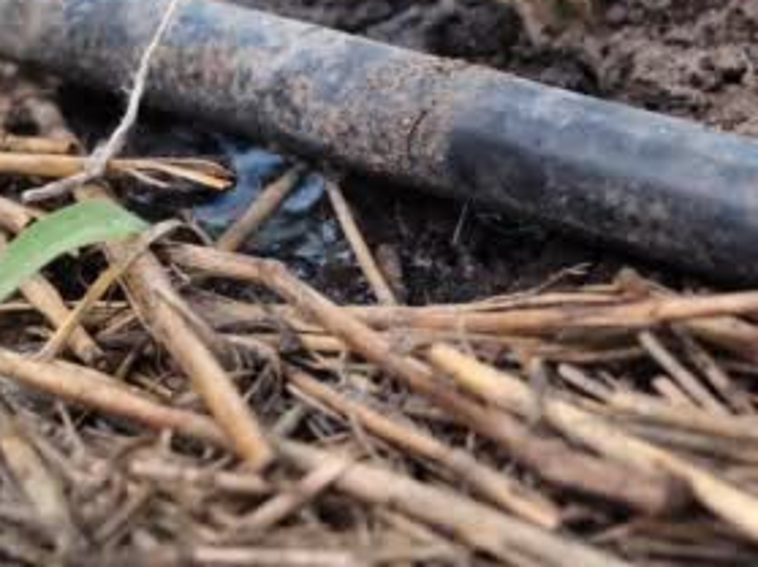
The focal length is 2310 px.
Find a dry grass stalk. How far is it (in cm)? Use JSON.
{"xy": [476, 413], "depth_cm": 28.6}
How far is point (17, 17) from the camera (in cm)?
37.6
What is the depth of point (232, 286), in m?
0.328
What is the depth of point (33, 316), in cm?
33.0
